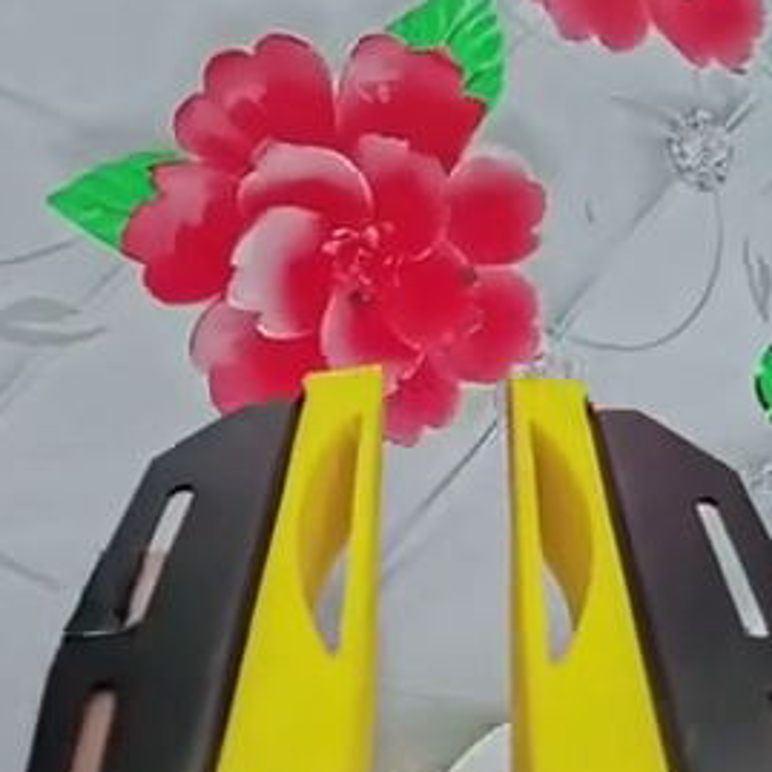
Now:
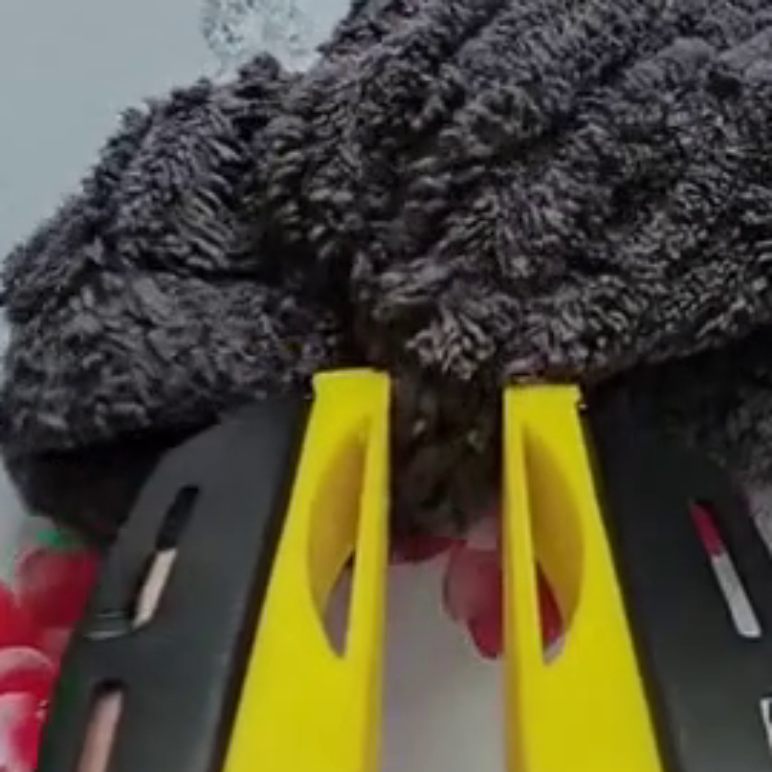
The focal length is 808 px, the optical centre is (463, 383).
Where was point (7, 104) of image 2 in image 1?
out of view
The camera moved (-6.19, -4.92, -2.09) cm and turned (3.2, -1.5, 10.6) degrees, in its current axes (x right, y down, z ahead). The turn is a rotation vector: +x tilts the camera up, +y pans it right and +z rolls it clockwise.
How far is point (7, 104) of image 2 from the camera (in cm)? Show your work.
In image 1: out of view, so can't triangulate
Estimated depth ≈ 24.3 cm
